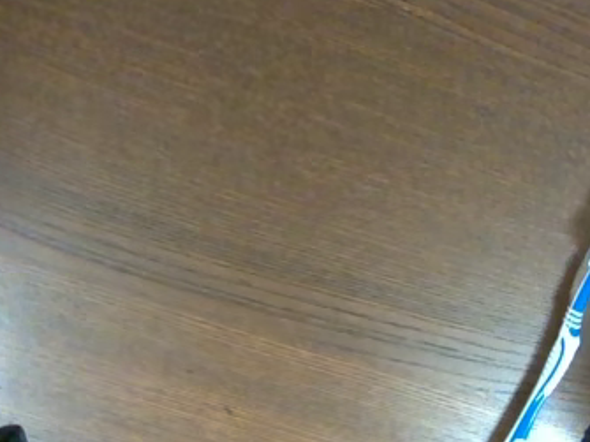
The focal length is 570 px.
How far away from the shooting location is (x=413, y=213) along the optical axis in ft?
0.94

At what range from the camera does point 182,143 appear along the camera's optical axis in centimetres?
28.5

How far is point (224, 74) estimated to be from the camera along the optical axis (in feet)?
0.90

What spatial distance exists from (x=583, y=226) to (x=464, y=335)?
83mm

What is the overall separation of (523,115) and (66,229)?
0.24 m

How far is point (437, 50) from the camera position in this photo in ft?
0.88

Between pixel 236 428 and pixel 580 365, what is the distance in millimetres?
197

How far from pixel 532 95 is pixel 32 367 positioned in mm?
302

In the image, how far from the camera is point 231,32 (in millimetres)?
270

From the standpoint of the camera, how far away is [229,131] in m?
0.28

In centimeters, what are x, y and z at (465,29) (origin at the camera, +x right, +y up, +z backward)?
(7.8, 8.8, -26.4)

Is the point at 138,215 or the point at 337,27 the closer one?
the point at 337,27

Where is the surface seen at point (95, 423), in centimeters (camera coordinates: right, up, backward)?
(-11.6, -11.9, -33.1)

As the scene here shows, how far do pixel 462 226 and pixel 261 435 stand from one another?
16.6 cm

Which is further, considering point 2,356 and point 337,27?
point 2,356

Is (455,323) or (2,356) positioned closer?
(455,323)

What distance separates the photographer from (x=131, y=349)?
0.32 meters

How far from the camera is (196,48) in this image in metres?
0.27

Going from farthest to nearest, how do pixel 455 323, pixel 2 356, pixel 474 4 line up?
pixel 2 356
pixel 455 323
pixel 474 4

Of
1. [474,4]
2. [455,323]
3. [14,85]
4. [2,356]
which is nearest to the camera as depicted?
[474,4]

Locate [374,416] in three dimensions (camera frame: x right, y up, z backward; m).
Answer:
(0.046, -0.112, -0.320)

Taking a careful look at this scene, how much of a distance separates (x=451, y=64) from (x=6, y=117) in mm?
216

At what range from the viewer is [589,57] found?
0.26 meters
